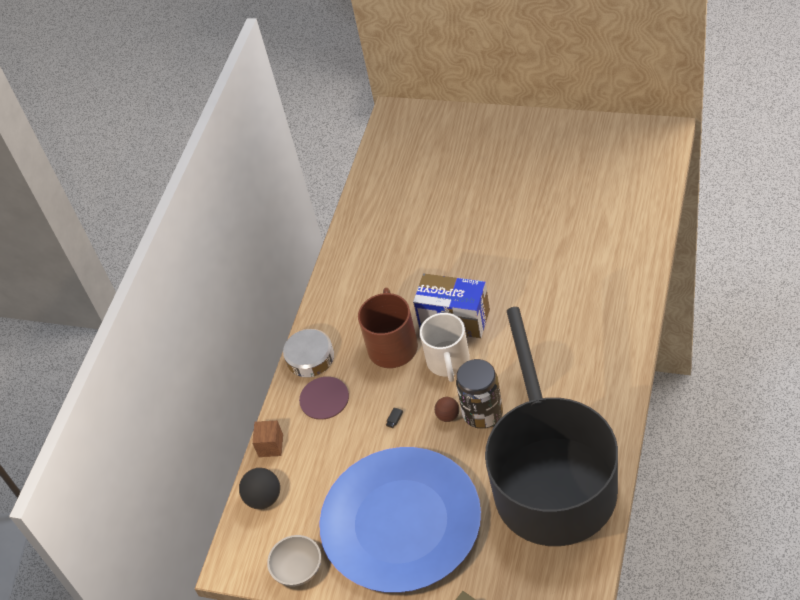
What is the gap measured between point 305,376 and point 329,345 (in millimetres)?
68

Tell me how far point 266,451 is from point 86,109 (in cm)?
226.8

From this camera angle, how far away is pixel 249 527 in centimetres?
210.1

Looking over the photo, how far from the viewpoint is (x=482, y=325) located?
2.26 metres

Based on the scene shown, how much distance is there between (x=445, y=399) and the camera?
7.044 ft

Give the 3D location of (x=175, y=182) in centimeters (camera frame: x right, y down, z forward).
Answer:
(-40.6, -21.2, 236.8)

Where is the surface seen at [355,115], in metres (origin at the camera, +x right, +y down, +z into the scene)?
(-0.133, -0.553, 3.922)

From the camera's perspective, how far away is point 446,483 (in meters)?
2.08

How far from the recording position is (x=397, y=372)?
2.25 metres

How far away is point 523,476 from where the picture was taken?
2079 mm

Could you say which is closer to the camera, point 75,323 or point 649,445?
point 649,445

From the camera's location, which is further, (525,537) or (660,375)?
(660,375)

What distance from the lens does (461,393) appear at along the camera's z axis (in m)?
2.09

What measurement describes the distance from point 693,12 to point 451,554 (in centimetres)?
104.6

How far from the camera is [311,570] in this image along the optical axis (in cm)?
203.1

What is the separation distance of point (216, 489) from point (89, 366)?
24.96 inches

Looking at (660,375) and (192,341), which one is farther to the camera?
(660,375)
